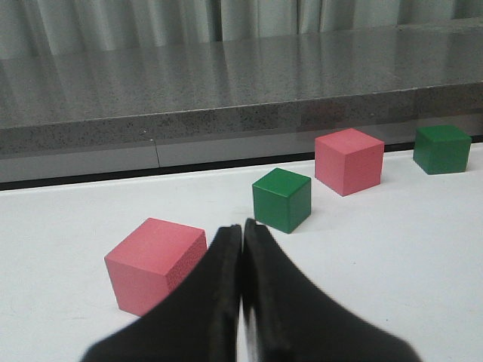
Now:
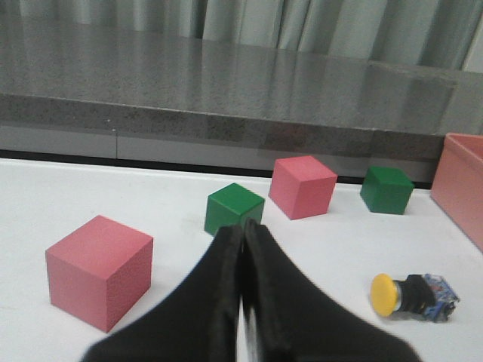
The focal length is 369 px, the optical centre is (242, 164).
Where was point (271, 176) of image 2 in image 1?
[314, 156]
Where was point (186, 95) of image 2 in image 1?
[215, 93]
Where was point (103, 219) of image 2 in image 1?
[154, 221]
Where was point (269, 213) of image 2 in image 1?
[318, 192]
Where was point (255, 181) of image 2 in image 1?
[299, 164]
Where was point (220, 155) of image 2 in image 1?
[258, 146]
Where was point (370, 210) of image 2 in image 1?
[428, 173]
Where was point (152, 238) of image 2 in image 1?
[203, 231]
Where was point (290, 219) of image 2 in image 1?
[342, 195]
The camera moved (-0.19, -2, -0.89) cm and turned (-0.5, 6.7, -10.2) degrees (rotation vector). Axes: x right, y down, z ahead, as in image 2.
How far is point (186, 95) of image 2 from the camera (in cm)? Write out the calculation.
Same point in image 1: (215, 93)
Lens distortion: small
Corrected for the turn = (215, 93) rotated by (0.5, -6.7, 10.2) degrees = (185, 81)
Disparity in y = 81 - 95 = -14 px
Pixels from centre = 81 - 164 = -83 px
Depth = (focal length · move down - pixels from centre · move ahead) / disparity = (369 · (-2) - (-83) · (-0.89)) / (-14) = (-738 - 73.87) / (-14) = -811.87 / (-14) = 58.0 cm
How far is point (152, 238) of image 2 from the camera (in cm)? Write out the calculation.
Same point in image 1: (203, 231)
Lens distortion: small
Corrected for the turn = (203, 231) rotated by (0.5, -6.7, 10.2) degrees = (148, 217)
Disparity in y = 217 - 238 = -21 px
Pixels from centre = 217 - 164 = 53 px
Depth = (focal length · move down - pixels from centre · move ahead) / disparity = (369 · (-2) - 53 · (-0.89)) / (-21) = (-738 - (-47.17)) / (-21) = -690.83 / (-21) = 32.9 cm
